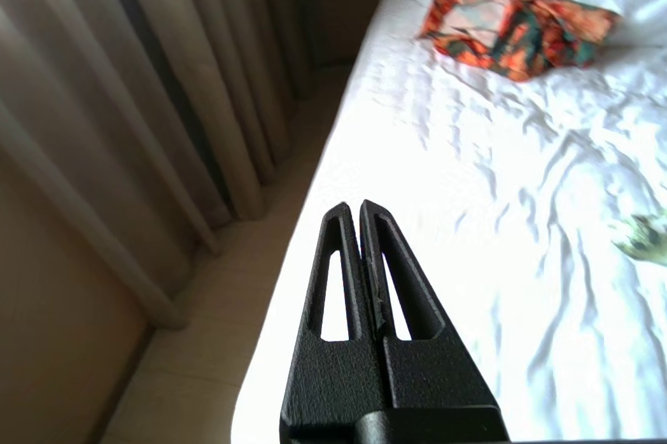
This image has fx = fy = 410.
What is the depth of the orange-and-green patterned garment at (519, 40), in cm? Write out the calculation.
True size ≈ 38.4 cm
Opposite edges: (433, 40), (604, 40)
Apparent size = 604 − 433 = 171 px
Distance = focal length × true size / apparent size = 410 × 38.4 / 171 = 92.1 cm
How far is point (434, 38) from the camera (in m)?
1.096
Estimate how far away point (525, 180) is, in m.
0.748
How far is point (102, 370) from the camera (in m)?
1.154
